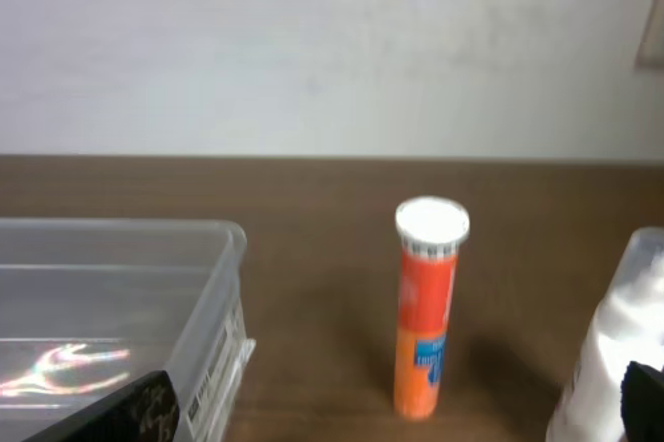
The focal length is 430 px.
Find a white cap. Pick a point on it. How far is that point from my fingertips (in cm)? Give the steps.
Where the fingertips would meet: pixel (380, 395), depth ≈ 9.5 cm
White cap: pixel (433, 223), depth ≈ 19.4 cm
Ahead = object depth − fingertip depth = 19.4 − 9.5 = 9.9 cm
Right of the fingertips ≈ 2.4 cm
Down from the fingertips ≈ -4.1 cm
Distance = √(ahead² + right² + down²) = √(9.9² + 2.4² + (-4.1)²) = 11.0 cm
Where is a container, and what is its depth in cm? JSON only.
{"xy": [100, 299], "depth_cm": 29.0}
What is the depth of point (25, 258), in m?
0.274
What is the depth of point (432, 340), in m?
0.228
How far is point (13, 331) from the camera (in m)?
0.306
